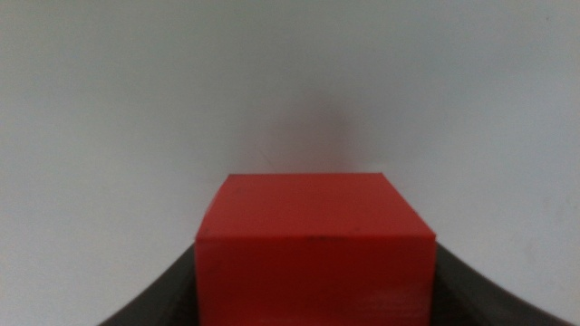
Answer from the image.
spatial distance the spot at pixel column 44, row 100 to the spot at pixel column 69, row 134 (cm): 1.3
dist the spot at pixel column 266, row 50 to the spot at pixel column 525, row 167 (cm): 9.8
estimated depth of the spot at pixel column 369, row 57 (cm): 13.4
